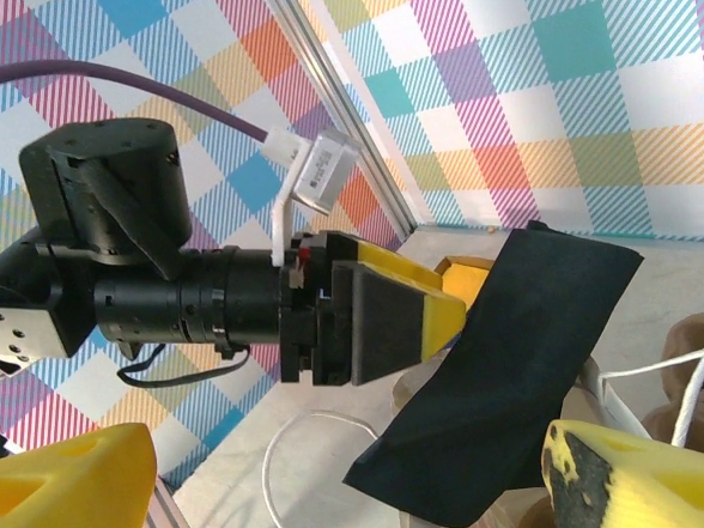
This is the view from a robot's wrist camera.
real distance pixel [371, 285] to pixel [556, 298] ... 11.1cm
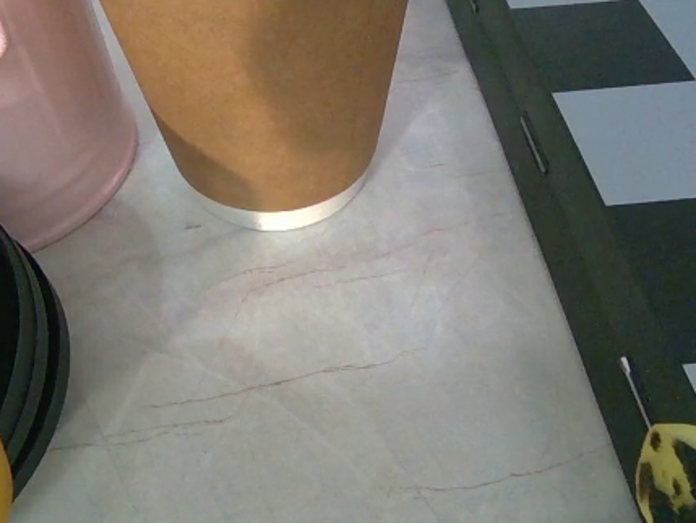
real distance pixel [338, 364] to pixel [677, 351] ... 7.9cm
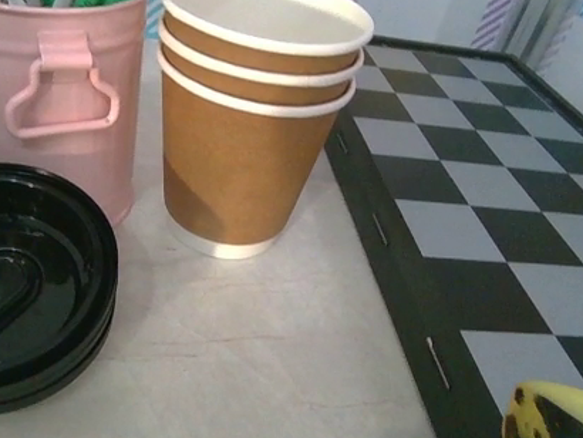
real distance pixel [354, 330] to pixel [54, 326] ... 13.3cm
